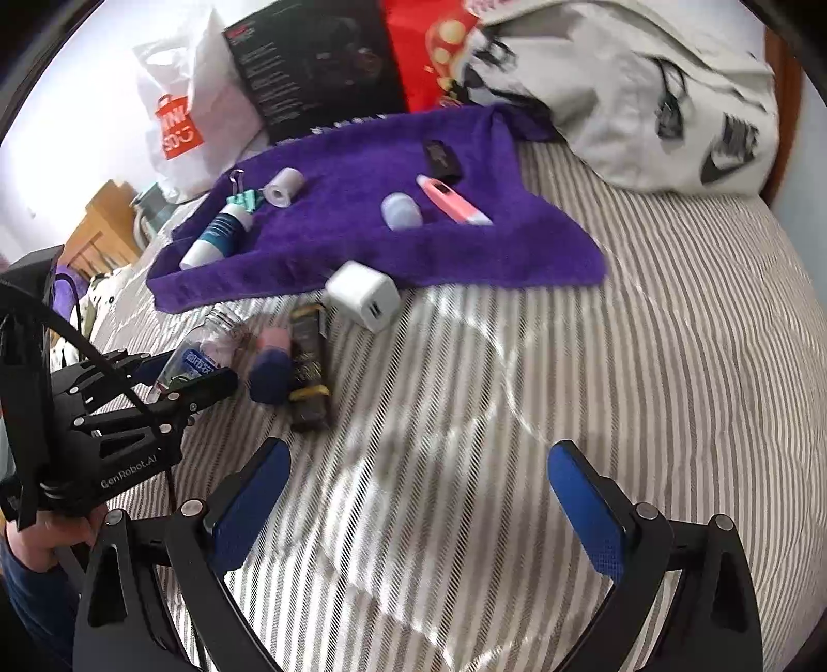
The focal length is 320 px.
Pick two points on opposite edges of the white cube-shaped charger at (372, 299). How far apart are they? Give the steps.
Real size ≈ 4.0 cm
Edges: (334, 274), (394, 314)
Size in the image = √((394 - 334)² + (314 - 274)²) = 72 px
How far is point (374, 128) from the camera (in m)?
0.271
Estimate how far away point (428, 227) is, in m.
0.154
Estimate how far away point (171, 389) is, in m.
0.135
